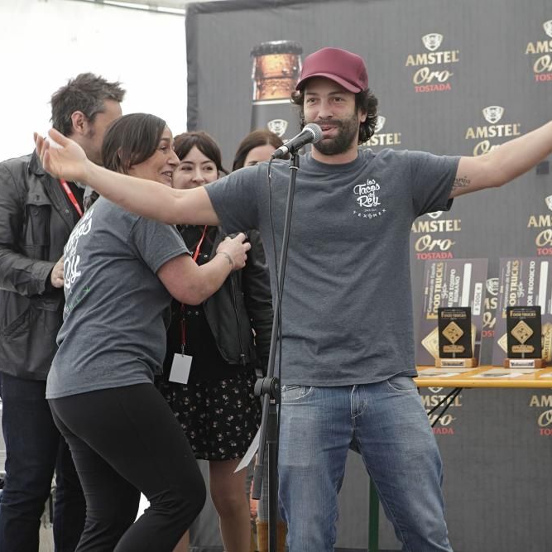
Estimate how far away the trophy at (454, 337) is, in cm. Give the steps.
Edges: (456, 307), (456, 367)
Real size ≈ 23.3 cm
Size in pixels = 367 − 307 = 60 px
Focal length ≈ 910 px
Distance = focal length × real size ÷ size in pixels = 910 × 23.3 ÷ 60 = 353.4 cm
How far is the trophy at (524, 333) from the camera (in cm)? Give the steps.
Edges: (524, 306), (524, 368)
Real size ≈ 23.7 cm
Size in pixels = 368 − 306 = 62 px
Distance = focal length × real size ÷ size in pixels = 910 × 23.7 ÷ 62 = 347.9 cm
